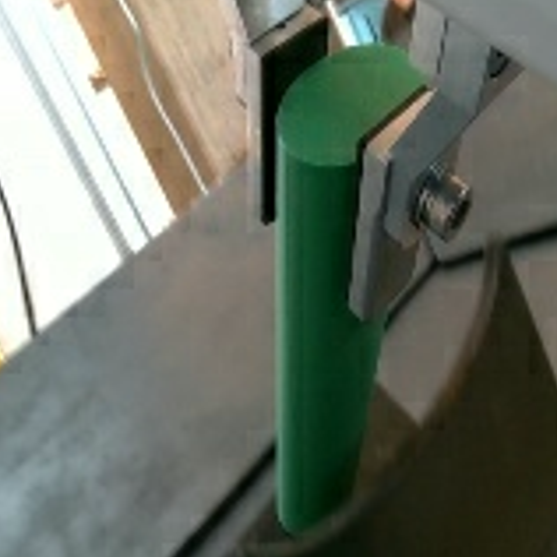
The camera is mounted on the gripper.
point column 181, row 287 depth from viewpoint - 0.473 metres
point column 223, row 72 observed depth - 3.214 metres
camera proximity point column 47, row 22 vs point column 188, row 463 - point column 188, row 463
camera-to-point column 326, row 156 distance - 0.123 metres
depth at point column 118, row 290 - 0.473 metres
point-to-point distance point column 326, row 156–point column 188, row 463 - 0.289 metres
sensor-to-point column 132, row 75 distance - 3.272 metres
